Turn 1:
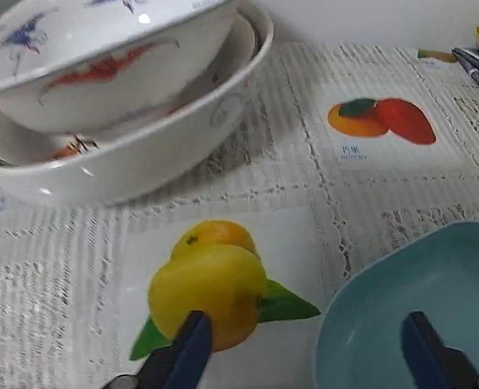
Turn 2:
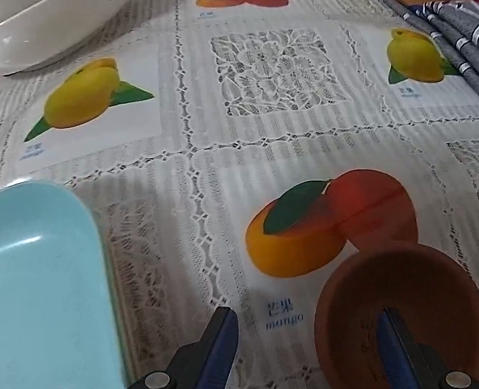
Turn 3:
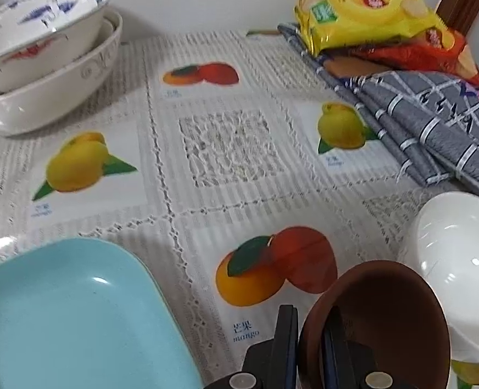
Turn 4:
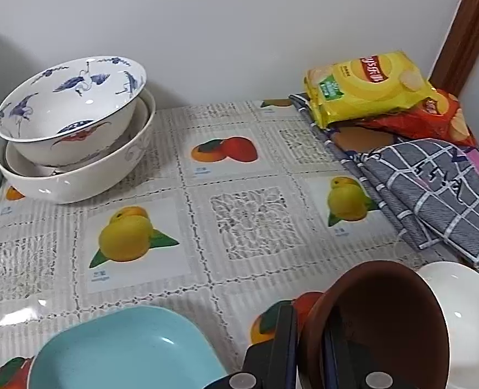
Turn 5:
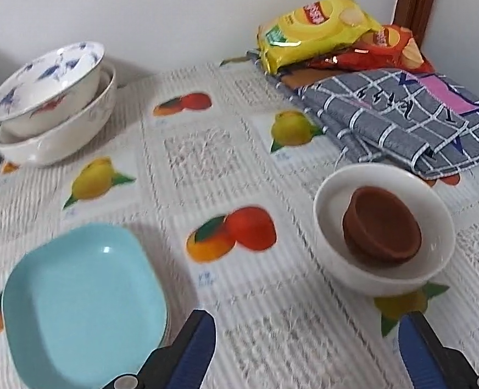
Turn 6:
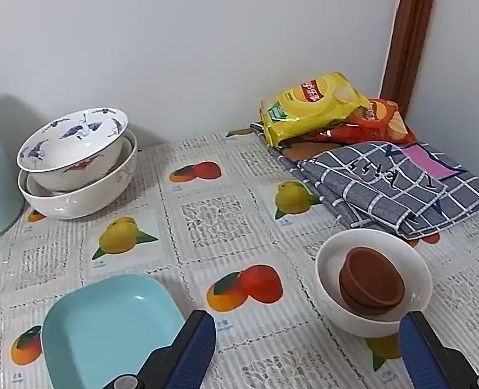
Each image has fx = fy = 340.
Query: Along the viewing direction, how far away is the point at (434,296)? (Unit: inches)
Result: Its depth is about 13.3 inches.
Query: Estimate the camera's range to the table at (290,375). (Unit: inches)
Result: I'd estimate 11.0 inches.
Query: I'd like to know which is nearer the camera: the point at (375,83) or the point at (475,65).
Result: The point at (475,65) is nearer the lens.
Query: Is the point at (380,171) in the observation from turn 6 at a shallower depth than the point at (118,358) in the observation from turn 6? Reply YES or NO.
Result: NO.
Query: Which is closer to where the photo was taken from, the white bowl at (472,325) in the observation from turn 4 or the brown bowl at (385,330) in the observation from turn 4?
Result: The brown bowl is nearer the lens.
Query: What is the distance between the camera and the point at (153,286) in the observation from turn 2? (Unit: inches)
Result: Maybe 5.6 inches.
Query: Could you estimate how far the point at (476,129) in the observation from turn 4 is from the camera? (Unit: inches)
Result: The depth is 22.3 inches.
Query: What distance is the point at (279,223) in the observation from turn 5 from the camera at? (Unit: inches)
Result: 12.6 inches.
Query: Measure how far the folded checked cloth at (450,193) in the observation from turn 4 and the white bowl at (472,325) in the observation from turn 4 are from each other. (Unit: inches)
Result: 7.2 inches
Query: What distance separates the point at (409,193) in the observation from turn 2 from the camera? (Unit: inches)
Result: Close to 6.3 inches.
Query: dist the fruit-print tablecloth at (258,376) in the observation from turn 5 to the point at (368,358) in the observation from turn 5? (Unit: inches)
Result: My estimate is 3.4 inches.
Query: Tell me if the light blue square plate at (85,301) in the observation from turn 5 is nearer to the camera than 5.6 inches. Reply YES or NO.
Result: NO.
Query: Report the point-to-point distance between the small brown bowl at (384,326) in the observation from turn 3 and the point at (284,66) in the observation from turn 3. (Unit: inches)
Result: I'd say 13.6 inches.
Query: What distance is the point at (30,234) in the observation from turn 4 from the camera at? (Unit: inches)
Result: Its depth is about 12.2 inches.
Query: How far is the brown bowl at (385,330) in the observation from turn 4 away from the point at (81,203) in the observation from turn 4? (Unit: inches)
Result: Looks like 13.1 inches.
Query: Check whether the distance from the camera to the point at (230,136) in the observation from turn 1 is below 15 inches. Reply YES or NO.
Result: YES.
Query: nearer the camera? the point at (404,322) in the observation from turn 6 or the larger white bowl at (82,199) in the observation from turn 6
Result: That's the point at (404,322) in the observation from turn 6.
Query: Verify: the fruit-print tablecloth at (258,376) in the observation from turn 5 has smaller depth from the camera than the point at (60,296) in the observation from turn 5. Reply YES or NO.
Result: YES.
